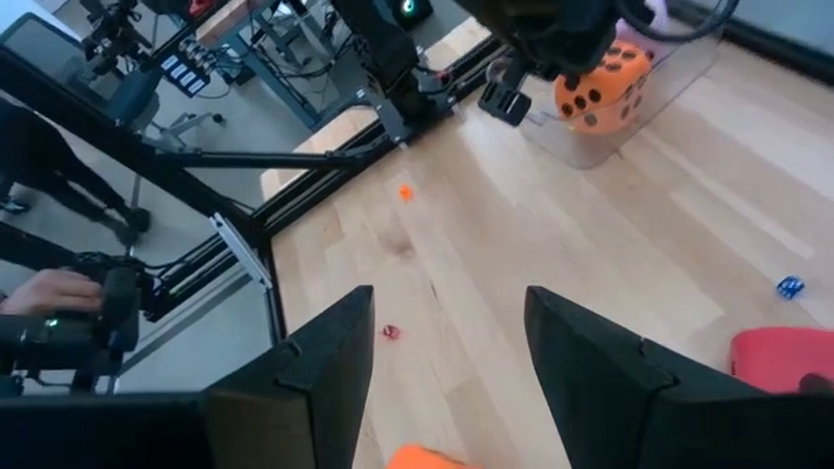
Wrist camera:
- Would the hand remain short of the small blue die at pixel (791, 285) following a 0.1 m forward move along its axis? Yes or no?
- yes
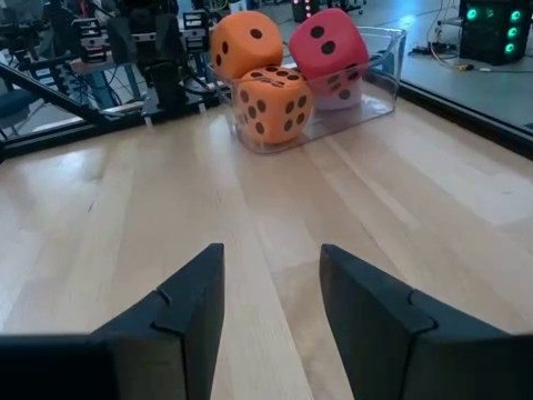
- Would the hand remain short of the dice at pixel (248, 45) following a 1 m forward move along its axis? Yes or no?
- no
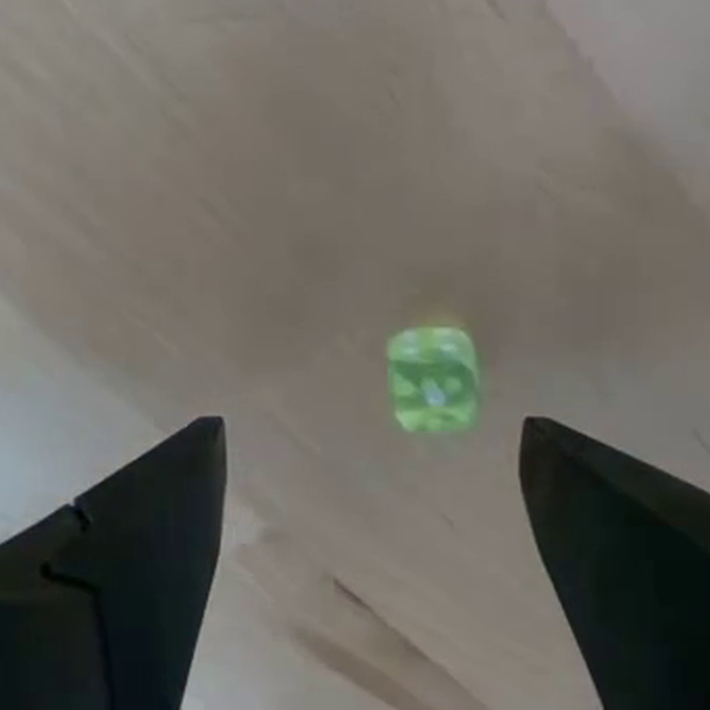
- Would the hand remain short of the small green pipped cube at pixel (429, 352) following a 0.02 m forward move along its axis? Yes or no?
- no
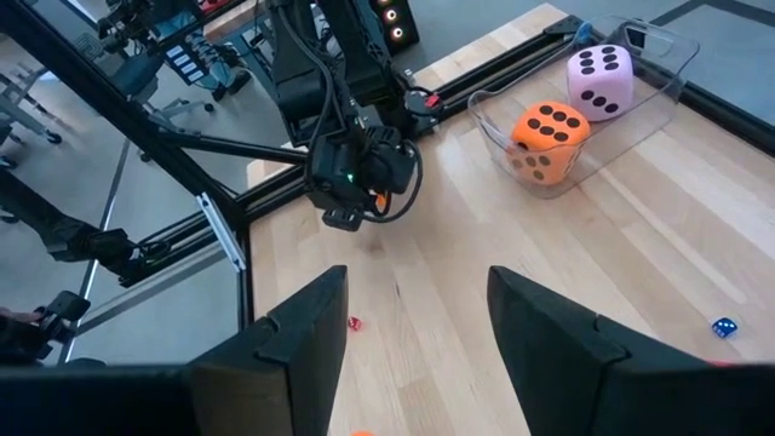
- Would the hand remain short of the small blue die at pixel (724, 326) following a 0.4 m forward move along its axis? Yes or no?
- no
